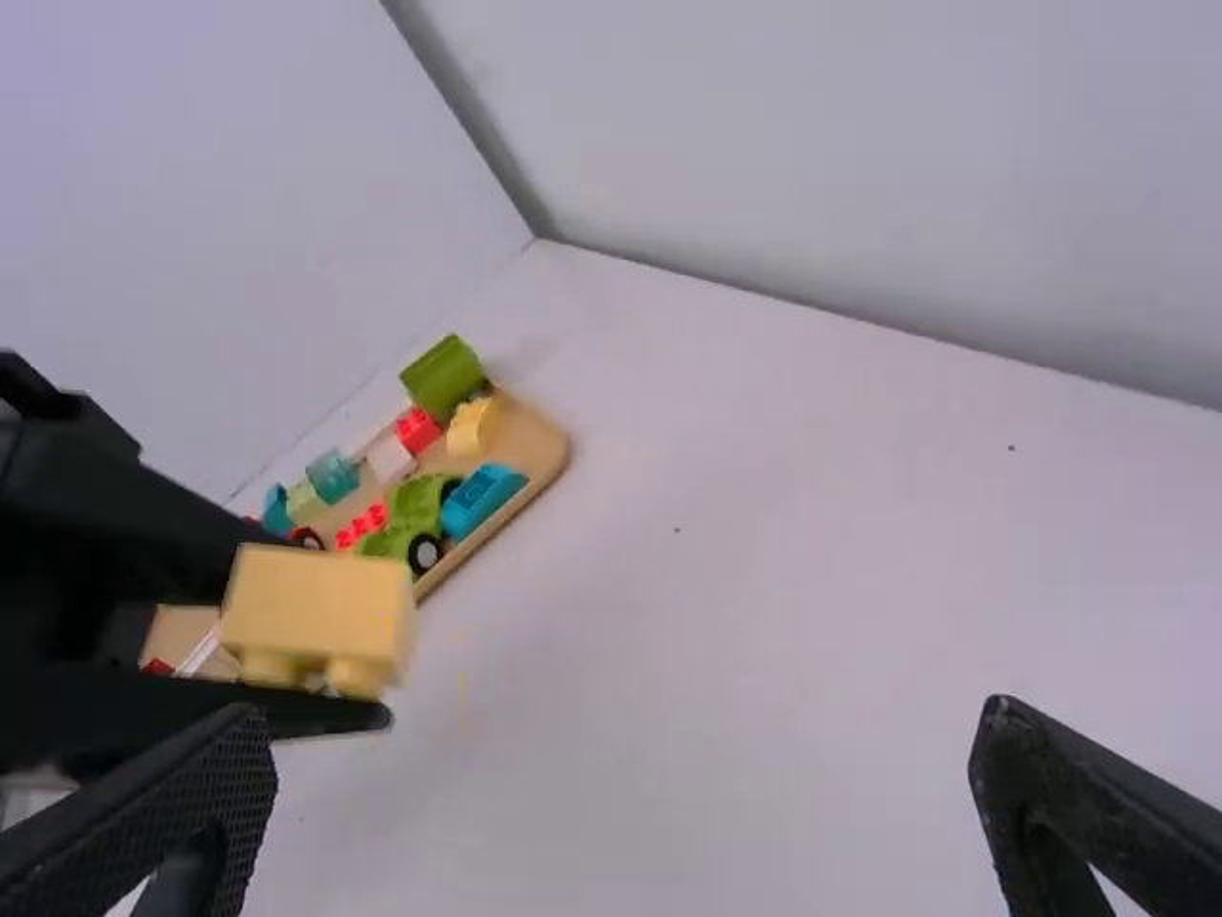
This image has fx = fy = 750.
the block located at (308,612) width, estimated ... 0.024 metres.
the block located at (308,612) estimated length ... 0.035 metres.
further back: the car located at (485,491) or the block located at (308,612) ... The car.
